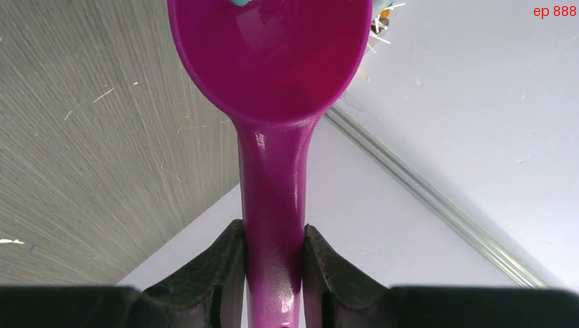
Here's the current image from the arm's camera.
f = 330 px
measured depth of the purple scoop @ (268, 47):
0.093 m.
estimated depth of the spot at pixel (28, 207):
0.253 m.
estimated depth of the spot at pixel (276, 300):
0.115 m.
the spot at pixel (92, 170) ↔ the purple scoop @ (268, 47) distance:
0.259 m.
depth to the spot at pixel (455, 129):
0.605 m.
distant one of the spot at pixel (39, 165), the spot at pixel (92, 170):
The spot at pixel (92, 170).
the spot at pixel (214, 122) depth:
0.408 m.
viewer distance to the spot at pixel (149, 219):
0.470 m.
